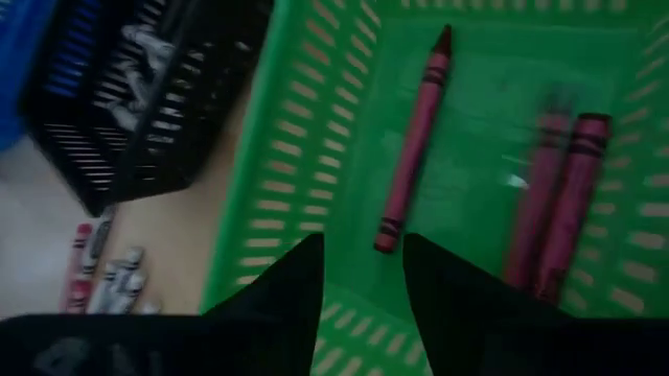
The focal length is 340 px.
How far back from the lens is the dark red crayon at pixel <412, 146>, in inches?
about 5.2 in
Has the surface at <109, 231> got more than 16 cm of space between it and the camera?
yes
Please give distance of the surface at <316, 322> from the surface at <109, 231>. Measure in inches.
about 8.2 in
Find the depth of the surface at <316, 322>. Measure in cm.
about 8.8 cm
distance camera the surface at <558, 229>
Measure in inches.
about 4.3 in
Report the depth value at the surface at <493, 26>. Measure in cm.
about 12.7 cm
